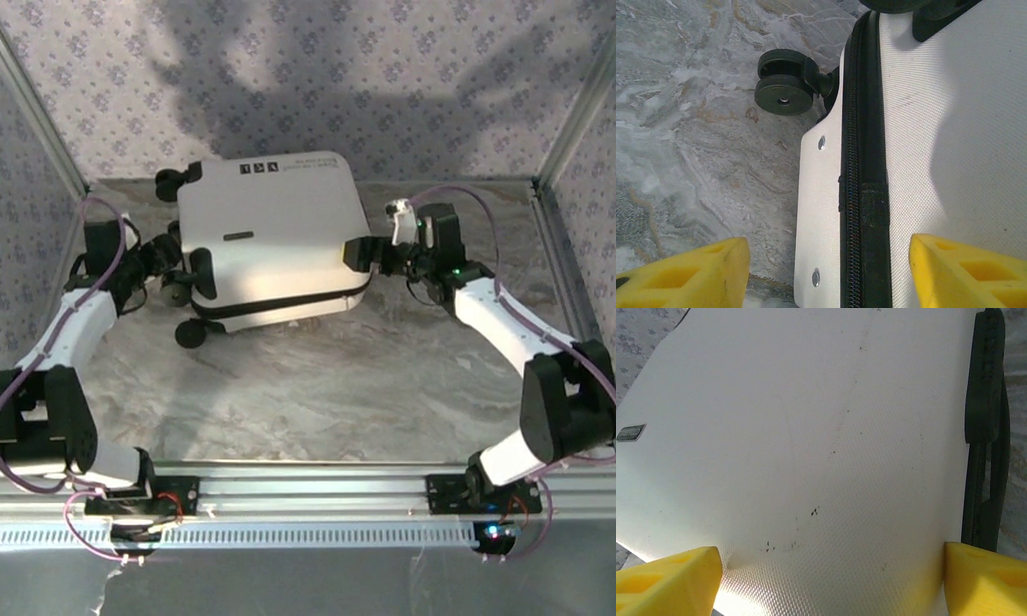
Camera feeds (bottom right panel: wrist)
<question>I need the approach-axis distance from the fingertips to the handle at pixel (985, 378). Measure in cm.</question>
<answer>3.8 cm</answer>
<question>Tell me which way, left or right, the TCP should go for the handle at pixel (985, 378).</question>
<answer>right</answer>
